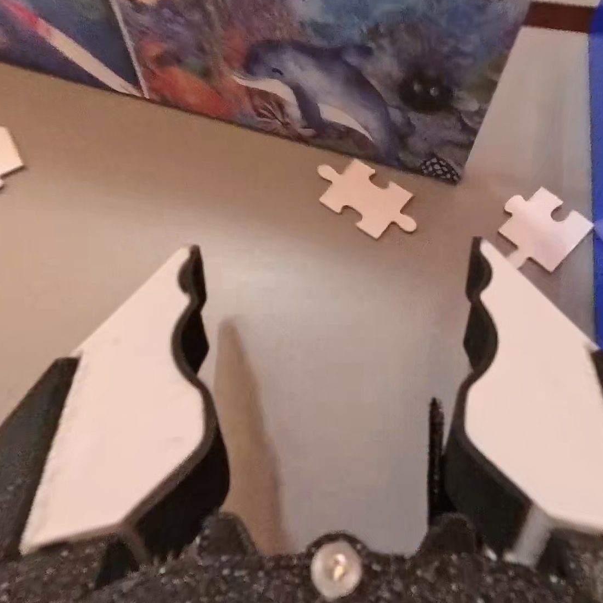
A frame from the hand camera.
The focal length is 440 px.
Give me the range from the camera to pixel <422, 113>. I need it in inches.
The depth of pixel <422, 113> is 6.5 in.
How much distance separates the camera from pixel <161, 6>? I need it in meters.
Looking through the camera, pixel <161, 6> is about 0.171 m away.
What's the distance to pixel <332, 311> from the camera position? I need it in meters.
Looking through the camera, pixel <332, 311> is about 0.176 m away.
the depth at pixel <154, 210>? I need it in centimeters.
The distance between the lens and pixel <154, 210> is 19.7 cm.
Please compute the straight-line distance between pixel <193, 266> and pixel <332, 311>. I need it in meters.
The real-world distance between pixel <193, 266> and pixel <332, 311> is approximately 0.070 m.
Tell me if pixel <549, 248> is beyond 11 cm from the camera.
Yes
